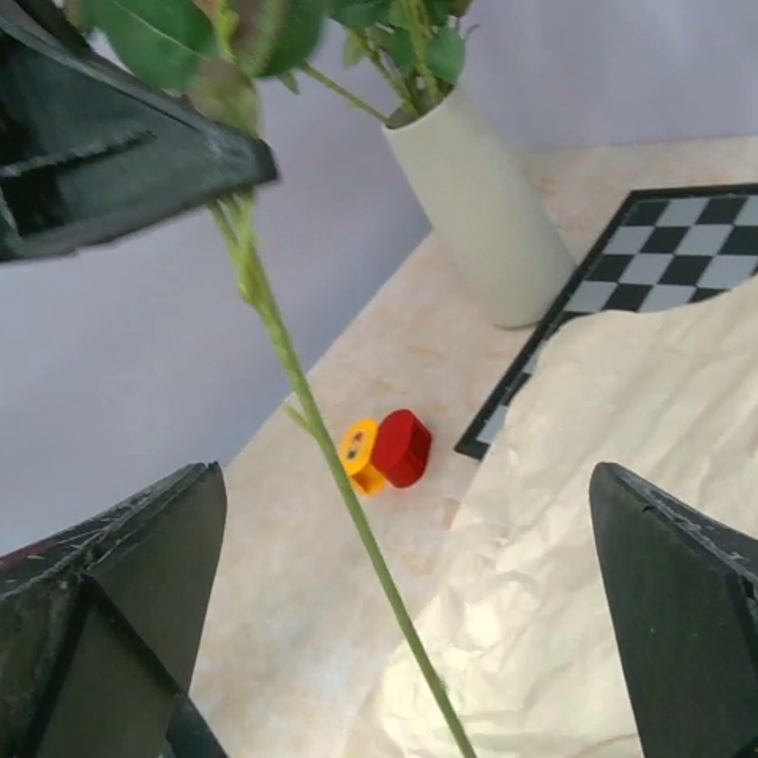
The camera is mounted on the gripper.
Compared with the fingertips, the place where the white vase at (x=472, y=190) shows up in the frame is higher.
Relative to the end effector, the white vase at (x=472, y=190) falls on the right.
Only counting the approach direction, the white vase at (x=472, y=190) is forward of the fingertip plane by 0.395 m.
